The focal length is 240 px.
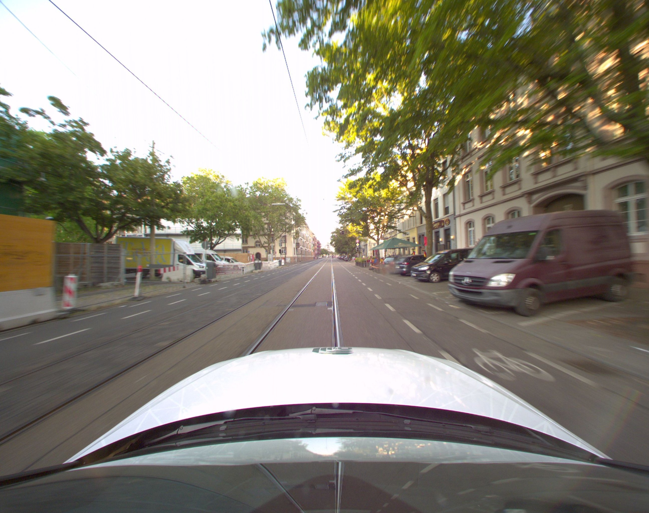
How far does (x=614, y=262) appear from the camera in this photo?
6733mm

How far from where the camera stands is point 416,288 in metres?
11.2

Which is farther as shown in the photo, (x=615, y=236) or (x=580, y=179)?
(x=580, y=179)

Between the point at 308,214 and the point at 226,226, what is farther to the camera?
the point at 308,214

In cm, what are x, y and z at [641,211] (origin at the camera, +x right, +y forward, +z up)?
(1109, 862, 153)

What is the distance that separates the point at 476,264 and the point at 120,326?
30.8ft

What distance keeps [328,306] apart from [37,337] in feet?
22.6

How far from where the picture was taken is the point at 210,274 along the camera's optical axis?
17517 millimetres

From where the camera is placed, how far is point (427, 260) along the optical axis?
45.5 feet

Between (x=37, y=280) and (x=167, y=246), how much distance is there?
1328cm

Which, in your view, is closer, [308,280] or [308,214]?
[308,280]

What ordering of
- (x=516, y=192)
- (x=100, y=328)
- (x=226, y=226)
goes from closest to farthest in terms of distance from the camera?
(x=100, y=328), (x=516, y=192), (x=226, y=226)

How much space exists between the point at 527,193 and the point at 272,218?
48302 mm

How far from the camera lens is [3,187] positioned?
1254cm

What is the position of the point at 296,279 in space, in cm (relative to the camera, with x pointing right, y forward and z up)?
(-232, 1699, -169)

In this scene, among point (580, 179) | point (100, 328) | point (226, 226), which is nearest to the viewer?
point (100, 328)

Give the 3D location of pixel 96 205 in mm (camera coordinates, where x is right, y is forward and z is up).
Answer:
(-13492, 14111, 2842)

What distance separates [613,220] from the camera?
7013 mm

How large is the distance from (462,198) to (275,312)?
60.8 feet

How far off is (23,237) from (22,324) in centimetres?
237

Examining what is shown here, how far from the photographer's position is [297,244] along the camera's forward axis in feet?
248

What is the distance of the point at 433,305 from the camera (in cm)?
751

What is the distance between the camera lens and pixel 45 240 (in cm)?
730
